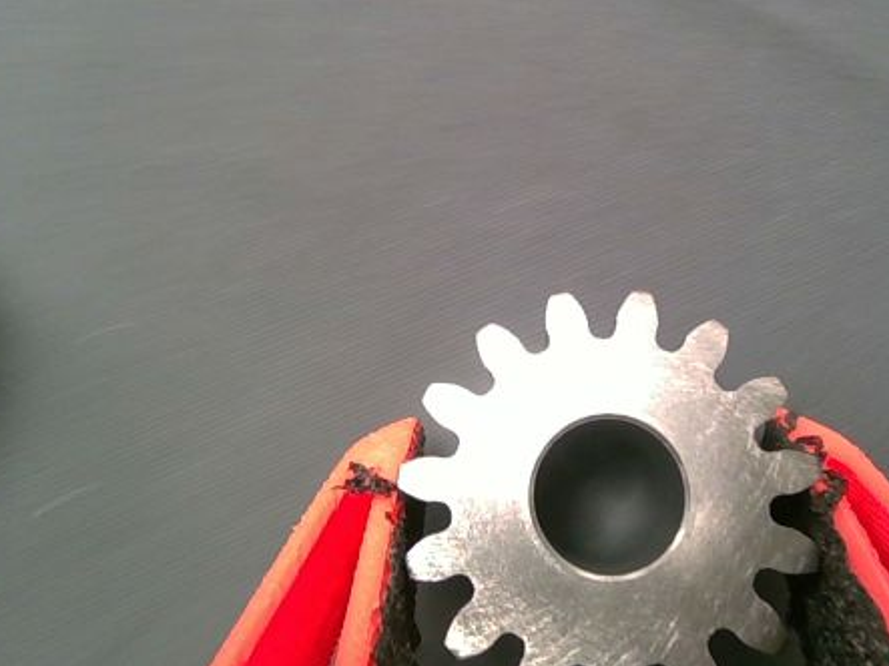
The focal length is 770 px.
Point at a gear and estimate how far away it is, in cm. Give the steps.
Location: (655, 614)
Edge pixels: (461, 657), (726, 391)
Apparent size = sqrt((726 - 461)^2 + (657 - 391)^2) = 375 px
Real size: about 3.5 cm
Depth = focal length * real size / apparent size = 770 * 3.5 / 375 = 7.2 cm
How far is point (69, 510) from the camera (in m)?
0.106
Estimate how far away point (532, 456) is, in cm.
7.5
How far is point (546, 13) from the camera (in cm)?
12.8
